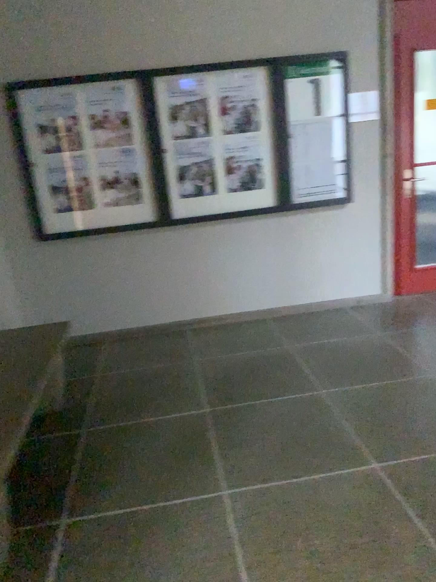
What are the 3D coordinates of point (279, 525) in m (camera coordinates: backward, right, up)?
(-1.85, 0.24, -0.92)

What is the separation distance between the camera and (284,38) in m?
3.59

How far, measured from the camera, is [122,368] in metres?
3.35

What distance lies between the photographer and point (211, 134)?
369cm

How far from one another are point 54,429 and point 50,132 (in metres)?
2.11

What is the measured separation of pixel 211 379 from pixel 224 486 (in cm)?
102

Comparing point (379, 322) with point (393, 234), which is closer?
point (379, 322)

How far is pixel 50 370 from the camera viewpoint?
9.68 ft

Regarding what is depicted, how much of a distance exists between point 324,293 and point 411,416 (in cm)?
180

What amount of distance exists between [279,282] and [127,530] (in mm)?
2560

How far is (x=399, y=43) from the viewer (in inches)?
150

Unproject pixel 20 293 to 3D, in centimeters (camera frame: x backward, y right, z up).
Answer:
(-376, -153, -7)

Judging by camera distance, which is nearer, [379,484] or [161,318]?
[379,484]

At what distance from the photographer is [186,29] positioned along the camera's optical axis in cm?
348

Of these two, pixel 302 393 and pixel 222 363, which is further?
pixel 222 363

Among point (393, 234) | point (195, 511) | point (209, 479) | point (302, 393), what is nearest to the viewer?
point (195, 511)

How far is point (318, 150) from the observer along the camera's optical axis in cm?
385

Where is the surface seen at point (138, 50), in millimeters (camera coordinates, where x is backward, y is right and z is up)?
(-3471, -564, 1683)

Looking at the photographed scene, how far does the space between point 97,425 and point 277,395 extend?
3.36 ft

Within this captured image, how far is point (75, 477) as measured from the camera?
224cm

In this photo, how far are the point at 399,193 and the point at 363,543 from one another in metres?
3.08

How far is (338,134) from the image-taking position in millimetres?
3836

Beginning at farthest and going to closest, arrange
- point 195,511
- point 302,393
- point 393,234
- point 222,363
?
1. point 393,234
2. point 222,363
3. point 302,393
4. point 195,511
